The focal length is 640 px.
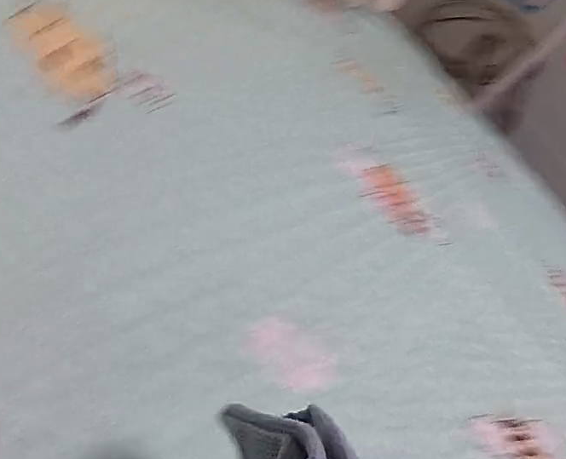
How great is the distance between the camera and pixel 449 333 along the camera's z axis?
1.669 ft

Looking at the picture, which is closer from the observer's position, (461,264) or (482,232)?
(461,264)

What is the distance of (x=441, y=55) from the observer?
2.483 metres

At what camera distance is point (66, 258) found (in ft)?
0.925

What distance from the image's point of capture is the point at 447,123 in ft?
3.814

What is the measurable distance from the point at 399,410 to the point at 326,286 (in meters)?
0.098

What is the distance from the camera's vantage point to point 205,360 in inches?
11.65

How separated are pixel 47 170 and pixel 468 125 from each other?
3.781ft

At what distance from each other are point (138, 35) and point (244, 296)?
282 millimetres

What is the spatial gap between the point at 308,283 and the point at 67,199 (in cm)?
16.9

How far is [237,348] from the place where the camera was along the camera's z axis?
0.318 metres

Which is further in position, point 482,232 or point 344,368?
point 482,232

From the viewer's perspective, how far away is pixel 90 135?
0.367 m

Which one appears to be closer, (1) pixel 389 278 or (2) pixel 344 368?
(2) pixel 344 368

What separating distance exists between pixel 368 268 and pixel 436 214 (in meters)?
0.247

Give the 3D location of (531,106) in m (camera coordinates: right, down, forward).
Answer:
(0.965, -0.523, 2.374)

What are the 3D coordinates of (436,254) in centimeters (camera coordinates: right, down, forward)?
(15.1, 2.2, 61.7)

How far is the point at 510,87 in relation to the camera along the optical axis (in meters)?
2.391

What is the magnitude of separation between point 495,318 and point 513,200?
554 mm

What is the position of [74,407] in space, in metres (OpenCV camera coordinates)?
(-0.081, 0.065, 0.227)

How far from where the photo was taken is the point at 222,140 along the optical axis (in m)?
0.478

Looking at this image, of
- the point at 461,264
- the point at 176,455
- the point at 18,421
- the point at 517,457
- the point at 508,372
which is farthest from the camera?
the point at 461,264

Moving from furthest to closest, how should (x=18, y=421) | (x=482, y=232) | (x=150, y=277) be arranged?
(x=482, y=232) > (x=150, y=277) > (x=18, y=421)
